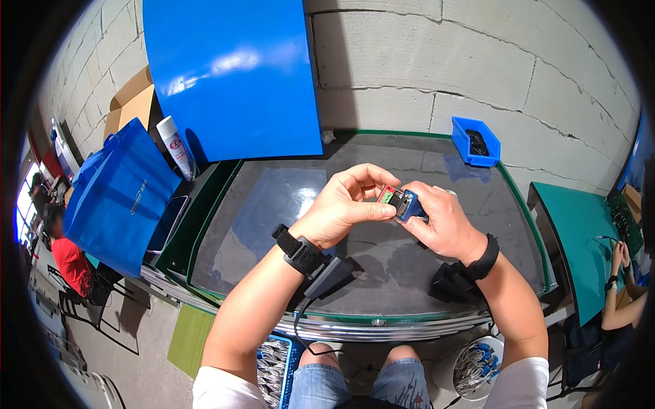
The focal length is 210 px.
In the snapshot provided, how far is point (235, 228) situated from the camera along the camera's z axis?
14.54 inches

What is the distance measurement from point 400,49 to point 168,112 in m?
0.654

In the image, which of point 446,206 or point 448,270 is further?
point 448,270

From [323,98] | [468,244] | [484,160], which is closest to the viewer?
[468,244]

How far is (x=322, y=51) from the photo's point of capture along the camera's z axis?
0.401m

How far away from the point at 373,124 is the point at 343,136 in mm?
91

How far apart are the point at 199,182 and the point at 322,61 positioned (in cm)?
45.0

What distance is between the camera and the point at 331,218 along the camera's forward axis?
0.222 metres

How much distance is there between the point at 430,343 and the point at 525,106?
3.647ft

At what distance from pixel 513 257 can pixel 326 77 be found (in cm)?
56.6

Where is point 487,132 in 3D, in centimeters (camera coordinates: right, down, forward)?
(40.7, -20.4, 44.3)

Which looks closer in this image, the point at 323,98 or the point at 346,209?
the point at 346,209

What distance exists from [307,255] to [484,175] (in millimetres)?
457

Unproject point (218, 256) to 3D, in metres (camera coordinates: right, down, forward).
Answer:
(-0.218, 0.091, 0.328)

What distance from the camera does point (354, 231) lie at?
33.6 cm

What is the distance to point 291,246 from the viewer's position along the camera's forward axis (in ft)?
0.756

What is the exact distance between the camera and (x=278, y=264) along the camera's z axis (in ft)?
0.755

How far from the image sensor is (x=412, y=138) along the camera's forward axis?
20.96 inches

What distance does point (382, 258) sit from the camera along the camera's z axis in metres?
0.311

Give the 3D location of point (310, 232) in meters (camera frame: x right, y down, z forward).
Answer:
(-0.031, 0.029, 0.232)

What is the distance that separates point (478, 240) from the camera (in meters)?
0.217

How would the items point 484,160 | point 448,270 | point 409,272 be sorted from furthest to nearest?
point 484,160, point 409,272, point 448,270
